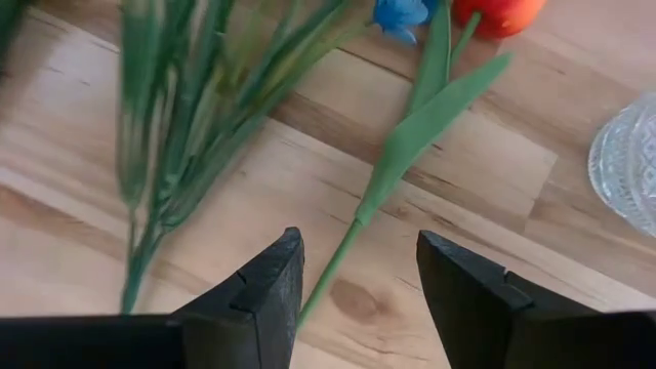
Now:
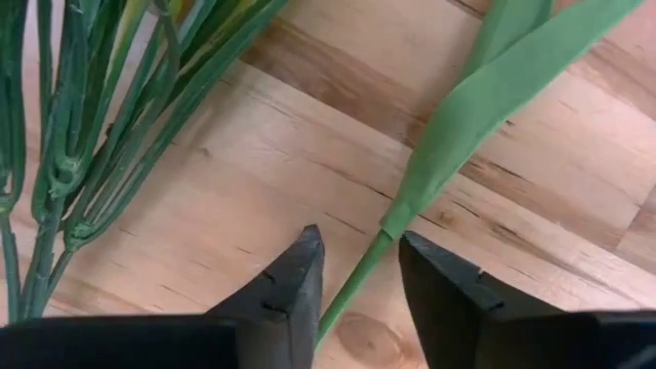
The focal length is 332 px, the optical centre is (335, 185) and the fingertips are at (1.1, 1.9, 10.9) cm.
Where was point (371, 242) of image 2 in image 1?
[348, 228]
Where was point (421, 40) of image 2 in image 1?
[377, 99]
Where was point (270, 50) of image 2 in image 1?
[284, 109]
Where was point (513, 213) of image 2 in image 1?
[448, 209]
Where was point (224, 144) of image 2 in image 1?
[255, 167]
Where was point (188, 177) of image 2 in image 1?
[232, 189]
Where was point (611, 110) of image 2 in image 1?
[504, 136]
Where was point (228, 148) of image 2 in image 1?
[257, 169]
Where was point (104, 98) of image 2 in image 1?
[189, 143]
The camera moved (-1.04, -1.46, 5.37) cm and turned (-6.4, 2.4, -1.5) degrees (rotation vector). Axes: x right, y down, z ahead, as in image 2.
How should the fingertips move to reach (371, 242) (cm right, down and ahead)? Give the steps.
Same point in image 1: (348, 228)
Lens distortion: small
With the camera's turn undone = (348, 228) rotated by (6.4, -2.4, 1.5) degrees = (333, 191)
Disparity in y = 191 - 242 = -51 px
Pixels from centre = 191 - 185 = 6 px
Depth = (focal length * move down - pixels from centre * move ahead) / disparity = (332 * (-1.46) - 6 * 5.37) / (-51) = (-484.72 - 32.22) / (-51) = -516.94 / (-51) = 10.1 cm
Right of the camera = (x - centre x) * depth / focal length = (371 - 335) * 10.1 / 332 = 1.1 cm
Down from the camera = (y - centre y) * depth / focal length = (242 - 185) * 10.1 / 332 = 1.7 cm
From the fingertips = (right, down, depth) - fingertips = (1.1, 1.7, 10.1) - (1.1, 1.9, 10.9) = (0.0, -0.2, -0.8) cm
If I closed now, would that point be between the fingertips? yes
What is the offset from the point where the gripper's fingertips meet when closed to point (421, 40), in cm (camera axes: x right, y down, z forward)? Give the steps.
Same point in image 1: (377, 99)
Lens distortion: small
With the camera's turn undone = (377, 99) rotated by (6.4, -2.4, 1.5) degrees = (367, 60)
Disparity in x = 367 - 421 = -54 px
Pixels from centre = 367 - 335 = 32 px
Depth = (focal length * move right - pixels from centre * move ahead) / disparity = (332 * (-1.04) - 32 * 5.37) / (-54) = (-345.28 - 171.84) / (-54) = -517.12 / (-54) = 9.6 cm
Right of the camera = (x - centre x) * depth / focal length = (421 - 335) * 9.6 / 332 = 2.5 cm
Down from the camera = (y - centre y) * depth / focal length = (40 - 185) * 9.6 / 332 = -4.2 cm
From the fingertips = (right, down, depth) - fingertips = (2.5, -4.2, 9.6) - (1.1, 1.9, 10.9) = (1.4, -6.1, -1.3) cm
If I closed now, would that point be between the fingertips? no
